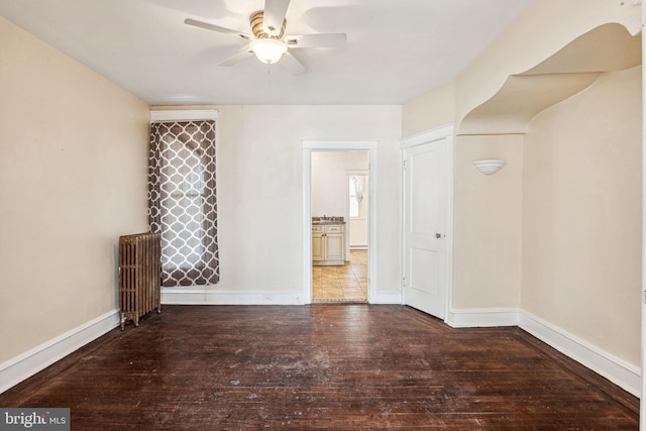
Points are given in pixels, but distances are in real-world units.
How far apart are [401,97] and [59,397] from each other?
4168 millimetres

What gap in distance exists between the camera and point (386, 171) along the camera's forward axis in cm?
388

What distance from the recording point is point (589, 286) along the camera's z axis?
7.75ft

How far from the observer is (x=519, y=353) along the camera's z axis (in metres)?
2.59

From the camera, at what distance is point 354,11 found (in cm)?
198

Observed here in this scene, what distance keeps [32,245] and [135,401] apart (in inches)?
57.7

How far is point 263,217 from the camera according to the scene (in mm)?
3926

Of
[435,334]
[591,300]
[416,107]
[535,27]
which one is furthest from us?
[416,107]

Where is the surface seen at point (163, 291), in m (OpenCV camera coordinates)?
(-2.13, 1.01, 3.89)

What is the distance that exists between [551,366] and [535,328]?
0.63m

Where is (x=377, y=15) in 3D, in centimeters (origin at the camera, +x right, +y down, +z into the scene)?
(37, -138, 202)

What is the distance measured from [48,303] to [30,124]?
1.45 metres

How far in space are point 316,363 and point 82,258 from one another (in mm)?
2400

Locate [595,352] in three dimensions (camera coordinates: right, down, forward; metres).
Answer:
(2.14, 1.08, 2.30)

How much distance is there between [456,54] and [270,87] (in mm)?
1889

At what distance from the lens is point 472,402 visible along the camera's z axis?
195 cm

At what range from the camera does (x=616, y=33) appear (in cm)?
156

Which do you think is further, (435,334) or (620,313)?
(435,334)

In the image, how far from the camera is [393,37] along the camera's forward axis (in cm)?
228

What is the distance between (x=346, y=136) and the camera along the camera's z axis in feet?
12.8

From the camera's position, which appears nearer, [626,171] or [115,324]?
[626,171]

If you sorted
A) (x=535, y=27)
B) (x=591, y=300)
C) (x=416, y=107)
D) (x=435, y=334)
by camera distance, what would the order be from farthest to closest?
(x=416, y=107), (x=435, y=334), (x=591, y=300), (x=535, y=27)

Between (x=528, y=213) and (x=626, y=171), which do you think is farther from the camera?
(x=528, y=213)
